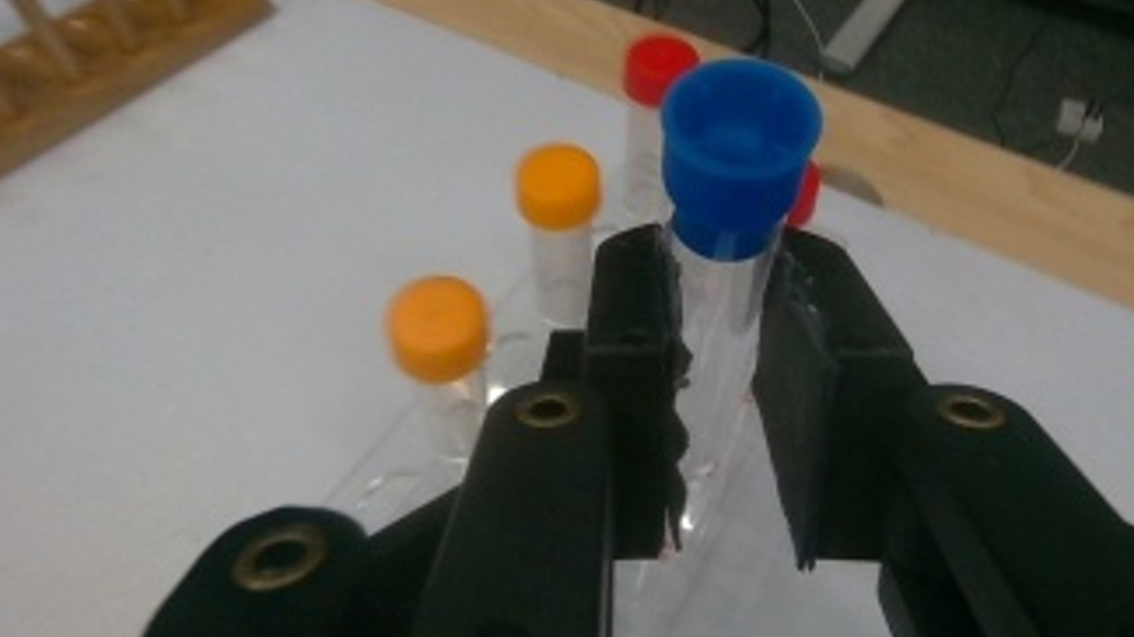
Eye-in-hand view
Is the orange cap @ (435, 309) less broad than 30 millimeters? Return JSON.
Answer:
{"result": true}
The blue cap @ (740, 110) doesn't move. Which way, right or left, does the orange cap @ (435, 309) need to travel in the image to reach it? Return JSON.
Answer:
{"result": "right"}
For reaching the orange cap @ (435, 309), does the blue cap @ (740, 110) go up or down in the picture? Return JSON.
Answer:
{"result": "down"}
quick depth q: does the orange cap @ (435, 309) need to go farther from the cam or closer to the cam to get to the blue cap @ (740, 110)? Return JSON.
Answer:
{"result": "closer"}
